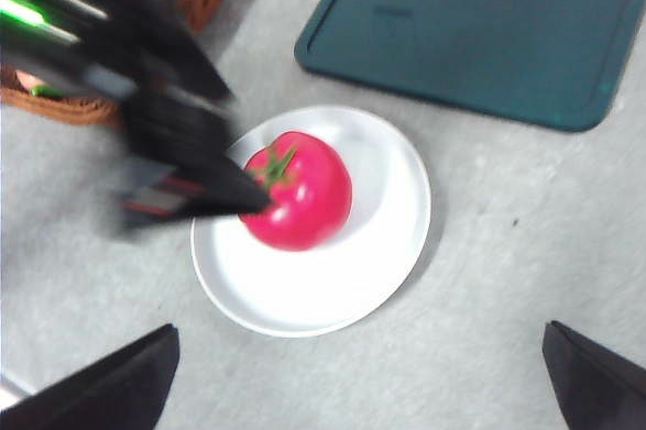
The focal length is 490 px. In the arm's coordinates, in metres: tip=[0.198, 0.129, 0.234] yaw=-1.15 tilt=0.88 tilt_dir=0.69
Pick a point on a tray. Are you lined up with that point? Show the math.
Tray: pixel (484, 34)
Where the gripper would land if lowered straight down: (462, 419)
Error right in the image: about 0.044 m
Error up in the image: about 0.294 m
Image right, in the arm's axes = (cos(yaw), sin(yaw)) = (cos(-1.15), sin(-1.15)) = (0.408, -0.913)
Image up, in the arm's axes = (-sin(yaw), cos(yaw)) = (0.913, 0.408)
Move = error right * image right + error up * image up = 0.044 * (0.408, -0.913) + 0.294 * (0.913, 0.408) = (0.286, 0.080) m
Goal = tip + move = (0.198, 0.129) + (0.286, 0.080) = (0.484, 0.209) m
Length of the move = sqrt(0.286^2 + 0.080^2) = 0.297 m
Lined up (within 0.02 m)? 0.297 >= 0.02, so no
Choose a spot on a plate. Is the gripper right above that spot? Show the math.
Plate: pixel (385, 243)
Where the gripper would land if lowered straight down: (462, 419)
Error right in the image: about -0.044 m
Error up in the image: about 0.117 m
Image right, in the arm's axes = (cos(yaw), sin(yaw)) = (cos(-1.15), sin(-1.15)) = (0.408, -0.913)
Image up, in the arm's axes = (-sin(yaw), cos(yaw)) = (0.913, 0.408)
Move = error right * image right + error up * image up = -0.044 * (0.408, -0.913) + 0.117 * (0.913, 0.408) = (0.089, 0.088) m
Goal = tip + move = (0.198, 0.129) + (0.089, 0.088) = (0.287, 0.217) m
Length of the move = sqrt(0.089^2 + 0.088^2) = 0.125 m
Lined up (within 0.02 m)? 0.125 >= 0.02, so no
